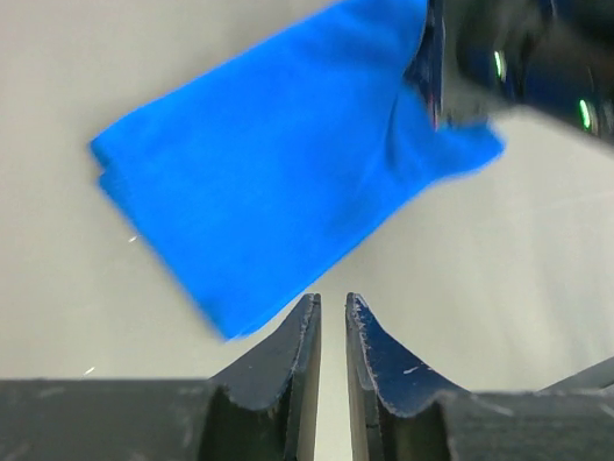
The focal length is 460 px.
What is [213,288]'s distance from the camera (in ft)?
1.122

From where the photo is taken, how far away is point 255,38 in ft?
1.256

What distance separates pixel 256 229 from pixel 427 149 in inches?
6.30

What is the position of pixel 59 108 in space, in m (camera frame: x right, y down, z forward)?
(-0.171, -0.084, 0.324)

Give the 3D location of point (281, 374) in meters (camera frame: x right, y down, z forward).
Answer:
(-0.004, 0.026, 0.082)

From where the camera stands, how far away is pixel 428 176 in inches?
15.57

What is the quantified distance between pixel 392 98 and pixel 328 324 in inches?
7.86

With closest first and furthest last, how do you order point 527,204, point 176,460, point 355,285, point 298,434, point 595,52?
point 176,460 → point 298,434 → point 595,52 → point 355,285 → point 527,204

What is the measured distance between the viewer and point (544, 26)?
193mm

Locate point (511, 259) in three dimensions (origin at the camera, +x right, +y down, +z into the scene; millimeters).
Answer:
(209, 29, 454)

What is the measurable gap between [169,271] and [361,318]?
0.810ft

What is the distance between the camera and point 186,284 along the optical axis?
1.102ft

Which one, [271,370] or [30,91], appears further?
[30,91]

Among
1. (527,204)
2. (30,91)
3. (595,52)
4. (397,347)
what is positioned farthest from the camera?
(527,204)

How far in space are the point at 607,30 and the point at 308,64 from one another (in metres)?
0.253

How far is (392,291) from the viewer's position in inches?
15.72

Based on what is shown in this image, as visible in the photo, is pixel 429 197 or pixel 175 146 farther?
pixel 429 197

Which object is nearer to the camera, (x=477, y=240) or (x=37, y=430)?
(x=37, y=430)

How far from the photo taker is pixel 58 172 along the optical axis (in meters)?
0.318

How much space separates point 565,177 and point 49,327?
0.515 m

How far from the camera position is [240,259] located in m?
0.351

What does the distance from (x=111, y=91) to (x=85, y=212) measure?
0.090 meters

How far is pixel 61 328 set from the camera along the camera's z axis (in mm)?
306
